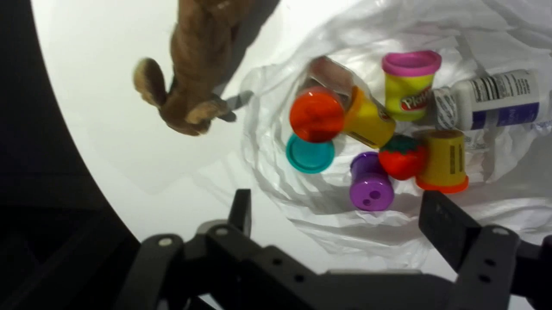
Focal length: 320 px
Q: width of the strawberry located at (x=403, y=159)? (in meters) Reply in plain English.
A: 0.047 m wide.
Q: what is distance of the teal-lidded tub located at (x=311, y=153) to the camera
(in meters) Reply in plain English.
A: 0.333 m or so.
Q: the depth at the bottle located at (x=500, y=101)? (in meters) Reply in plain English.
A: That's 0.272 m.
